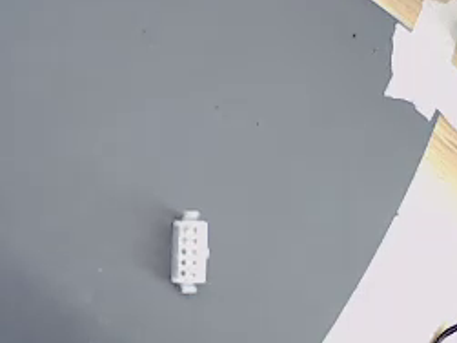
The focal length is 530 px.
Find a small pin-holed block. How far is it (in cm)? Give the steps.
Location: (190, 250)
Endpoints: (188, 294), (191, 210)
Size in the image = √((191 - 188)² + (294 - 210)²) = 84 px
Physical size ≈ 3.2 cm
Depth = focal length × physical size / size in the image = 530 × 3.2 / 84 = 20.2 cm
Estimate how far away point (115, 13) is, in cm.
22.4
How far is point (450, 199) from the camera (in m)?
0.22
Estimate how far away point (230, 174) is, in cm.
21.4
